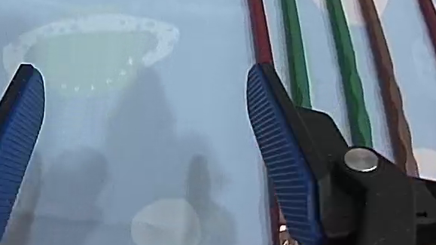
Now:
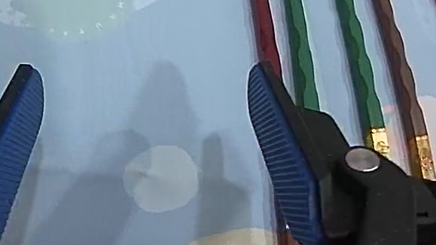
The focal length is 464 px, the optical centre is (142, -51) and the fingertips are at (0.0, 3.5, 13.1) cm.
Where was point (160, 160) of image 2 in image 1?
[164, 212]
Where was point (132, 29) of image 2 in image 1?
[140, 83]
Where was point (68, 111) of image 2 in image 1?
[73, 159]
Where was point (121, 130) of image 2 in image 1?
[126, 181]
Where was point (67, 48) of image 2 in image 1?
[76, 101]
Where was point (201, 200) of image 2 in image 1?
out of view
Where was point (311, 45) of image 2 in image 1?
[312, 99]
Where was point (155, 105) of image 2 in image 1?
[159, 158]
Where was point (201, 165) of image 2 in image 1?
[203, 216]
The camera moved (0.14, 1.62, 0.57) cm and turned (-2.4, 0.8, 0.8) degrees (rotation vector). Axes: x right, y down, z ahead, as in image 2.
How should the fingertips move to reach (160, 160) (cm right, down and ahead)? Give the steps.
Same point in image 1: (164, 212)
Lens distortion: too large to triangulate
Estimated depth: about 14.6 cm
Right of the camera: about 0.6 cm
Down from the camera: about 7.2 cm
Offset = (right, down, depth) - fingertips = (0.6, 7.2, 14.6) - (0.0, 3.5, 13.1) = (0.6, 3.7, 1.5) cm
Between the fingers? no
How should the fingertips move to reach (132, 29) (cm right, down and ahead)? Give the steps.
Same point in image 1: (140, 83)
Lens distortion: too large to triangulate
Estimated depth: about 18.0 cm
Right of the camera = (x - centre x) * depth / focal length = (132 - 142) * 18.0 / 464 = -0.4 cm
Down from the camera = (y - centre y) * depth / focal length = (29 - (-51)) * 18.0 / 464 = 3.1 cm
Offset = (right, down, depth) - fingertips = (-0.4, 3.1, 18.0) - (0.0, 3.5, 13.1) = (-0.4, -0.4, 4.9) cm
Between the fingers? no
